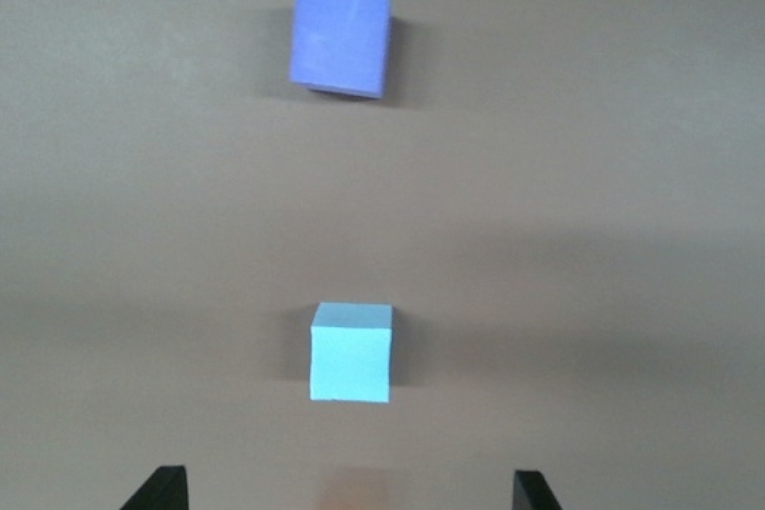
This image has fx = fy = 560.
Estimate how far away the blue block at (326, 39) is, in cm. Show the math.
True size ~ 6.2 cm
Edge pixels: (294, 35), (388, 47)
Size in pixels = sqrt((388 - 294)**2 + (47 - 35)**2) = 95 px
Depth = focal length * true size / size in pixels = 560 * 6.2 / 95 = 36.5 cm
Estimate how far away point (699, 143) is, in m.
0.433
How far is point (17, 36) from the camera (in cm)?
41.7
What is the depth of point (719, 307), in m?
0.467
